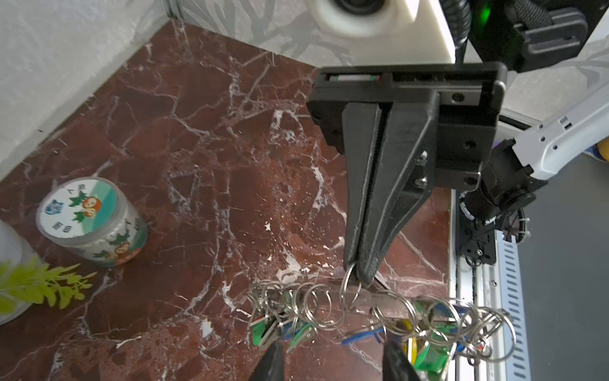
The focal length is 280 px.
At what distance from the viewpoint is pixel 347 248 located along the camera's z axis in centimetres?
12.9

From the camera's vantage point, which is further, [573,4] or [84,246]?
[84,246]

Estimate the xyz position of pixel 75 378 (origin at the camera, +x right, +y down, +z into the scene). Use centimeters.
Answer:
(-26.4, 20.6, 34.9)

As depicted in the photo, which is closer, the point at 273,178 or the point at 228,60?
the point at 273,178

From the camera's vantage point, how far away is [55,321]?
0.378 metres

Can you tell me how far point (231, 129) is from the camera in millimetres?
555

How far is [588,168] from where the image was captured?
57.8 centimetres

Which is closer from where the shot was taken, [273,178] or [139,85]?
[273,178]

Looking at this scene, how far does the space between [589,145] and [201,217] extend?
553mm

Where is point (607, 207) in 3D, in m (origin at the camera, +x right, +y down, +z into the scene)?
(0.654, 0.035, 0.526)

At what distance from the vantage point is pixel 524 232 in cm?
48.0

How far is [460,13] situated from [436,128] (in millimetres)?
48

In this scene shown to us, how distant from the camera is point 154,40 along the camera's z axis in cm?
66.2

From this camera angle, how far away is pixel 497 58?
182mm

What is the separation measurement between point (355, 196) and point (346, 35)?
0.064 meters

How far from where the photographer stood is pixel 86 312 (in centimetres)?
38.5

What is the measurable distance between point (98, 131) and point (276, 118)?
0.308 meters

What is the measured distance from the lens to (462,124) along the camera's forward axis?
0.136 metres

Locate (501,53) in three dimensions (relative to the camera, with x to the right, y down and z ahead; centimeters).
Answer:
(13.5, -8.8, 17.8)

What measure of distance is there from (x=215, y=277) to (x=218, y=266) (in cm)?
1.5

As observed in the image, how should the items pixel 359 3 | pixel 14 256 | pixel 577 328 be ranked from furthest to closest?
pixel 577 328 > pixel 14 256 > pixel 359 3

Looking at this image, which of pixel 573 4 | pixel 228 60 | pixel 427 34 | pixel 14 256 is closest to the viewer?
pixel 427 34

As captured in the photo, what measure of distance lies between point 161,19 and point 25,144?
1.271 feet
